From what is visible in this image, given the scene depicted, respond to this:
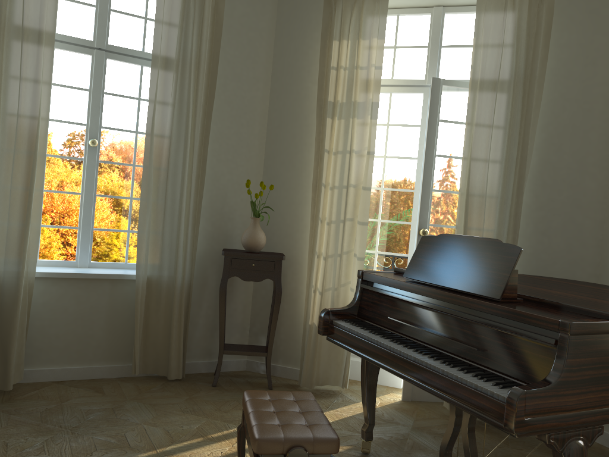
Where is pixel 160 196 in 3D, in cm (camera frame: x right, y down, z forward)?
(-117, -26, 428)

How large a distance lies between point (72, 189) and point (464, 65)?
3.50 metres

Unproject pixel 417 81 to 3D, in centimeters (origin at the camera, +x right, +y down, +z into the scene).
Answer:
(100, -131, 468)

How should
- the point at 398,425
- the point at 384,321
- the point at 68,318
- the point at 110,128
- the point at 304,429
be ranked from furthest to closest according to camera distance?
the point at 110,128 → the point at 68,318 → the point at 398,425 → the point at 384,321 → the point at 304,429

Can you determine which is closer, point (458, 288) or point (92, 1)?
point (458, 288)

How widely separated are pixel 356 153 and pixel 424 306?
1.92 m

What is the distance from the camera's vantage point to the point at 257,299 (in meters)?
4.84

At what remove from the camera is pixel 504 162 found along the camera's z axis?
4.05 m

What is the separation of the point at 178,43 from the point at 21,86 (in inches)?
48.4

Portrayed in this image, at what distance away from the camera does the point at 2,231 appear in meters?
3.79

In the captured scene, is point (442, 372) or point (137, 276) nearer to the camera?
point (442, 372)

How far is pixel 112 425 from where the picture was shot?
3418mm

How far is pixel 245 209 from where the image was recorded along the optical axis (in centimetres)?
477

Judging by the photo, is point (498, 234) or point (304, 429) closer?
point (304, 429)

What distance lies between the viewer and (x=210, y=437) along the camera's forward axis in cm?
338

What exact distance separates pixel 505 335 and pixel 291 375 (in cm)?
276

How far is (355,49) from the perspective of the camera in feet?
14.4

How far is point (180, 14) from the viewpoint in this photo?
4241 millimetres

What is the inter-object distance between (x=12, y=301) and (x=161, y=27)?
235 cm

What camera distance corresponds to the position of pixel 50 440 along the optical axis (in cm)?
315

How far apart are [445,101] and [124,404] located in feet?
11.3

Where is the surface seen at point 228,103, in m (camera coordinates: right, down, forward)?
(-0.67, -1.10, 4.64)

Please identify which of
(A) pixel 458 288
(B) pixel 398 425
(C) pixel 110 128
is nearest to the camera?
(A) pixel 458 288
